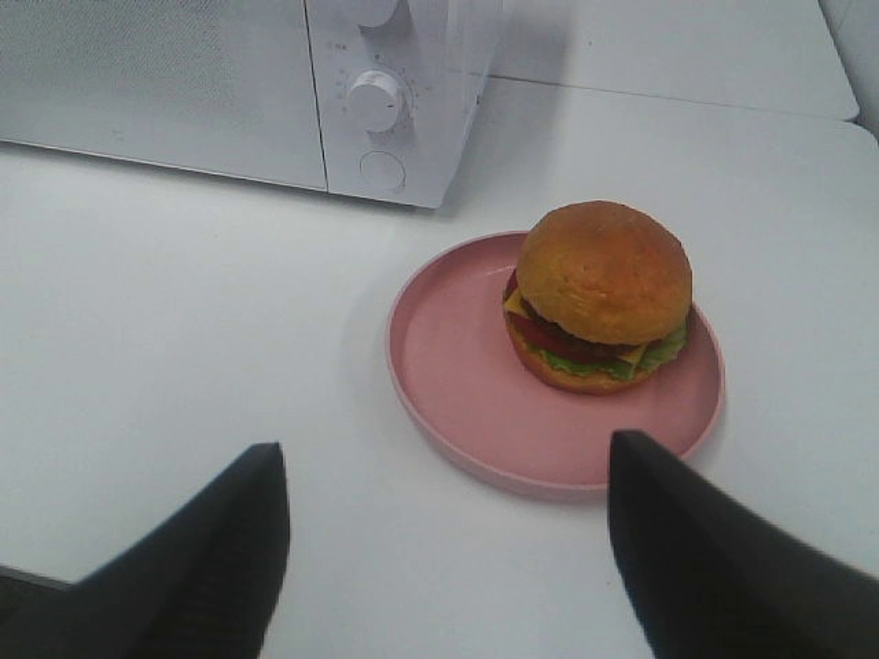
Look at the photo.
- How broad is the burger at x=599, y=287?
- 11.3 cm
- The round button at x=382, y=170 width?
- 3.4 cm
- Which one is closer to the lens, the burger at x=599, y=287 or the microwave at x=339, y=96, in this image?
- The burger
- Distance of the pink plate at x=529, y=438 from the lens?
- 41.3 cm
